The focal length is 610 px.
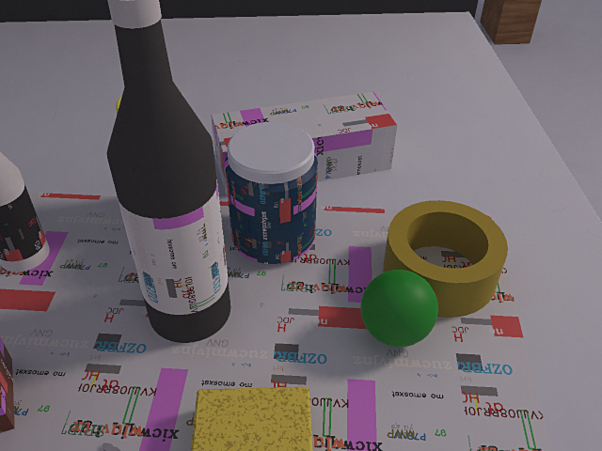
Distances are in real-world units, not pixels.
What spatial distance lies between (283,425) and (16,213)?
31.5 cm

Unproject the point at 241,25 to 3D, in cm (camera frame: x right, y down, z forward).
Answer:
(-9.9, -33.0, 101.0)

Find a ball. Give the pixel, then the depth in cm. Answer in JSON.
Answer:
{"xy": [399, 308], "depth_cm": 50.0}

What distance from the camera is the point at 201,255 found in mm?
481

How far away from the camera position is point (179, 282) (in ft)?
1.608

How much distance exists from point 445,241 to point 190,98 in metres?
0.417

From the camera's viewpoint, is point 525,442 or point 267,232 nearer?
point 525,442

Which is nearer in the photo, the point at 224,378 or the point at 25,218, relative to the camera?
the point at 224,378

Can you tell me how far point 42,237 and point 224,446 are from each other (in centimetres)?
30.1

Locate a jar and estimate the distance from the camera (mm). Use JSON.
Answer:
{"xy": [272, 192], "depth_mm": 544}

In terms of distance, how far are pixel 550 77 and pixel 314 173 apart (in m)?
1.908

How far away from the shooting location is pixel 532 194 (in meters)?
0.699

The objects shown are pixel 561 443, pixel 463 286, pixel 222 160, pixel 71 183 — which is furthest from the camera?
pixel 71 183

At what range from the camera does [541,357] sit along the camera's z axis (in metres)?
0.537

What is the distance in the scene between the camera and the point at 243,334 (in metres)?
0.552

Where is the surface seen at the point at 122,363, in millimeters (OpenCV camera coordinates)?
(-154, 119, 529)

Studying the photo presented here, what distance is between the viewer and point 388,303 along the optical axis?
503 mm

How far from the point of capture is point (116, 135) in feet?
1.378

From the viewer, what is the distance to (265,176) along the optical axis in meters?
0.537
